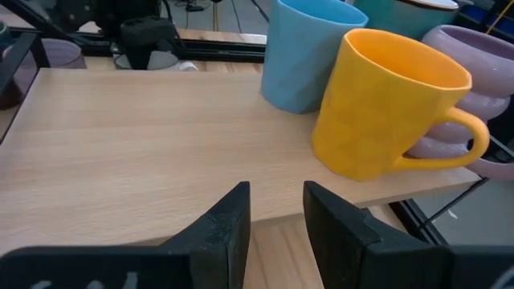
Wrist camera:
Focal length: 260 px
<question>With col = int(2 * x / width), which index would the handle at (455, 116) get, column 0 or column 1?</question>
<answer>Column 1.</answer>
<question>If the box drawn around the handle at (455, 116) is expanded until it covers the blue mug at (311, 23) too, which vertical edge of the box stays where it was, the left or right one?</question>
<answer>Right.</answer>
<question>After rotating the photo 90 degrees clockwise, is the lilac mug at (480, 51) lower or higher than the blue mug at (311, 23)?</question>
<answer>Lower.</answer>
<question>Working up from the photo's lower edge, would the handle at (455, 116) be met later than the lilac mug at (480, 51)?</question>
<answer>No.</answer>
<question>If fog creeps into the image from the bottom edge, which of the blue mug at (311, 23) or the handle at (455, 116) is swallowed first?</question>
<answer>The handle.</answer>
